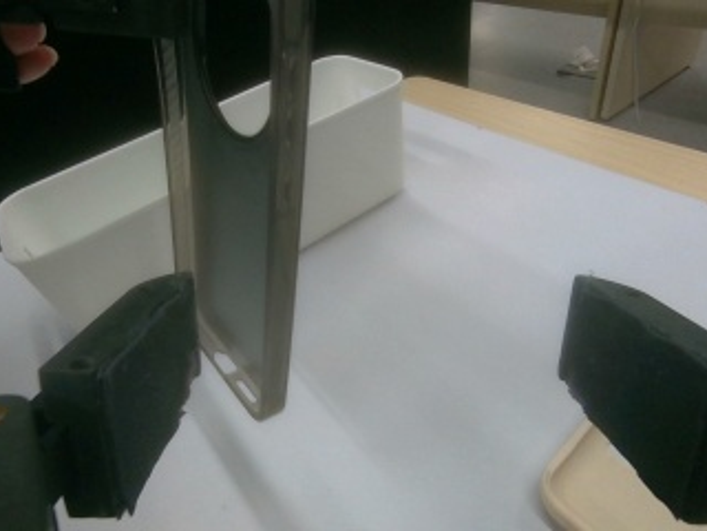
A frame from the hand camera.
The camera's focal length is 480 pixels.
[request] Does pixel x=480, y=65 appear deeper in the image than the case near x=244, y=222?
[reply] Yes
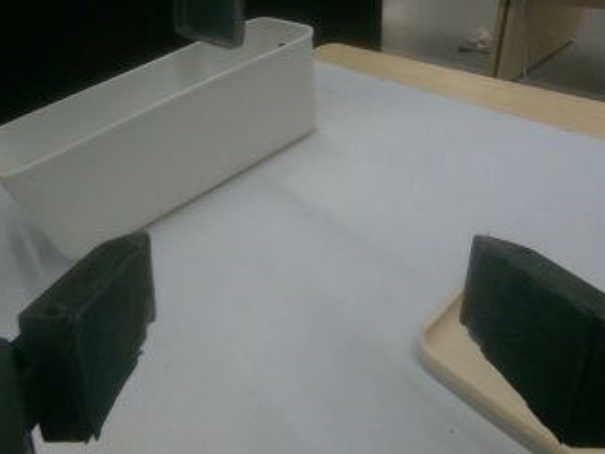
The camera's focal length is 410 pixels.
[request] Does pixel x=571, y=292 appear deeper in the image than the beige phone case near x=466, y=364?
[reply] No
